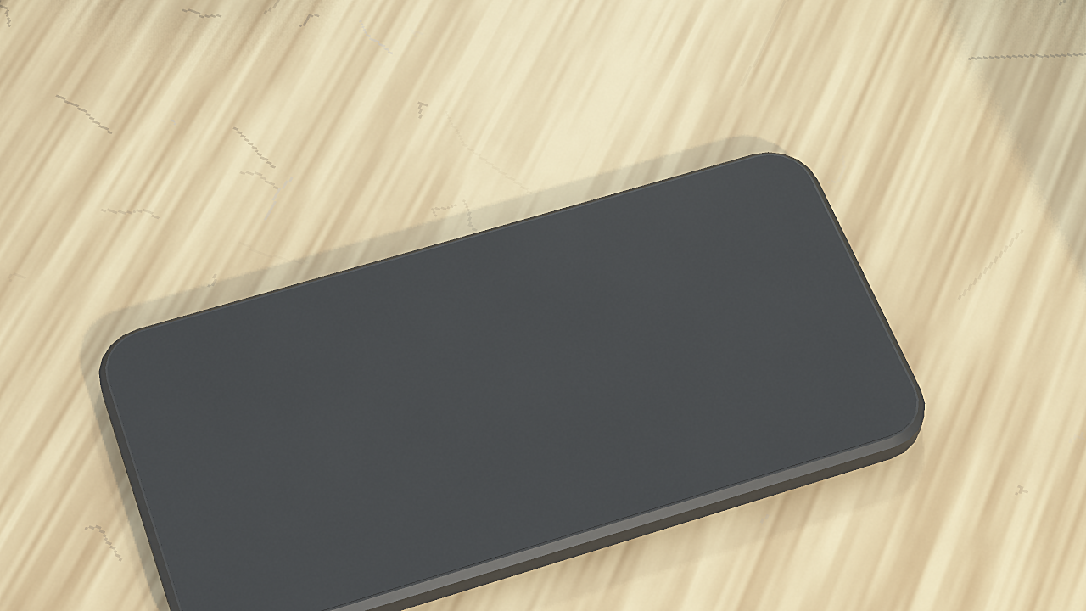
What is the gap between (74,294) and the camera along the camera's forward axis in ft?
1.99

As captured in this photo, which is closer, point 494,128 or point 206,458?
point 206,458

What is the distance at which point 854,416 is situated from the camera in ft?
1.91

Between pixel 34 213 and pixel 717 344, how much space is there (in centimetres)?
15.2

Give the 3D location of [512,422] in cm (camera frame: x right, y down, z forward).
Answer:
(-0.6, 2.4, 58.1)

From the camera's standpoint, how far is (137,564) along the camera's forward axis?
0.57 metres

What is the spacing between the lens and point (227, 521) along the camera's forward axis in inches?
22.34

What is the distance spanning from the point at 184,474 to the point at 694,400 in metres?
0.11

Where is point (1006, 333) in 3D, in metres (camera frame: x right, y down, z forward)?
(0.099, 0.006, 0.605)

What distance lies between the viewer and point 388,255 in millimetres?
612

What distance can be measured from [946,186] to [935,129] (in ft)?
0.05

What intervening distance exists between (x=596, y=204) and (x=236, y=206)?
0.260 ft

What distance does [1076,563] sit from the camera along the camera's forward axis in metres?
0.58

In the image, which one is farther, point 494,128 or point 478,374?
point 494,128

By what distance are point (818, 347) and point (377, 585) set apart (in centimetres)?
10.7

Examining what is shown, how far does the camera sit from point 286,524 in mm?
567

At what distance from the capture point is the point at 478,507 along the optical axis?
0.57 metres

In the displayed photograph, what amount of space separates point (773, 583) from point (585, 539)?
3.9 cm

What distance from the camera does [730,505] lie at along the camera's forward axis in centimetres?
57.8

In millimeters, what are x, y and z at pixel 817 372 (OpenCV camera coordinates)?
(57, 14, 589)
